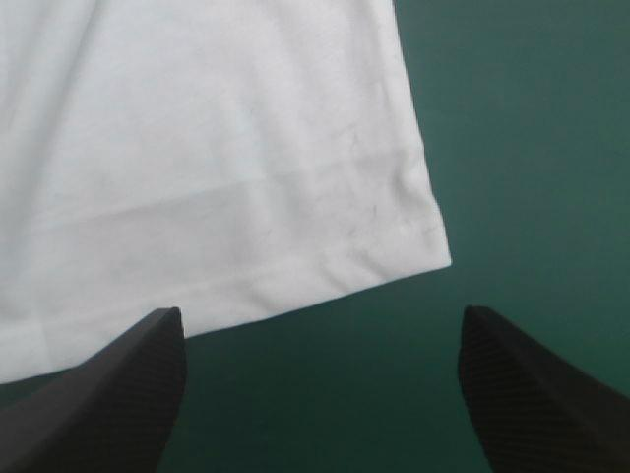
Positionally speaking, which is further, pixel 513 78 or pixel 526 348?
pixel 513 78

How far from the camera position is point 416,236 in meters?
0.207

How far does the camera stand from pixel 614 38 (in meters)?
0.201

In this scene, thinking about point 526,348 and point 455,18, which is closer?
point 526,348

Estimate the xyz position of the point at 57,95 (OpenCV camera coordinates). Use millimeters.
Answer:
(-96, -45, 185)

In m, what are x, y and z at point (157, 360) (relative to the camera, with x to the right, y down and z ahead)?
(-0.033, 0.031, 0.103)

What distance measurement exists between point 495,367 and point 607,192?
5.74 inches

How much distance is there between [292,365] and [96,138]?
0.122m

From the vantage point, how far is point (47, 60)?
0.596 ft

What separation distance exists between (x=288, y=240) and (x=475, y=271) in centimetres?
8.2

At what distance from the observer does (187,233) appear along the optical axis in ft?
0.649

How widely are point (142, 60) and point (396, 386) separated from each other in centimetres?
17.0

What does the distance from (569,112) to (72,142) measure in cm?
20.0

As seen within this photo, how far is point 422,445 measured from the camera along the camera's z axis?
219 millimetres

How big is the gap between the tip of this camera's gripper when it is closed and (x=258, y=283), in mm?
87

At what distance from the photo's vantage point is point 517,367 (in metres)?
0.092

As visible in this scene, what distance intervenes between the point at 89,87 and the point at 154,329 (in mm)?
120

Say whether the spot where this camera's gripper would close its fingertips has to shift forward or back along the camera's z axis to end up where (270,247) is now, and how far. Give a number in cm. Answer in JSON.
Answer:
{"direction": "forward", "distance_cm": 8.1}

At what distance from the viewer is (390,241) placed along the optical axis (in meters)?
0.207

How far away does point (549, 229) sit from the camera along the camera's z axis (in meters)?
0.210

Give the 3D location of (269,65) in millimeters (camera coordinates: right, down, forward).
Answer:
(-18, -58, 191)

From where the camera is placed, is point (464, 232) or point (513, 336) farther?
point (464, 232)

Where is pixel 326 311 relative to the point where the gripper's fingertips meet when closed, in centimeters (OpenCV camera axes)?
(0.4, 1.0, 8.7)

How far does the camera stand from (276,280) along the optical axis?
20.6cm

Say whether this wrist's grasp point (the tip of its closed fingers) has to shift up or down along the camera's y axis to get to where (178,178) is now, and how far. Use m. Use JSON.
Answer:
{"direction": "up", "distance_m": 0.046}
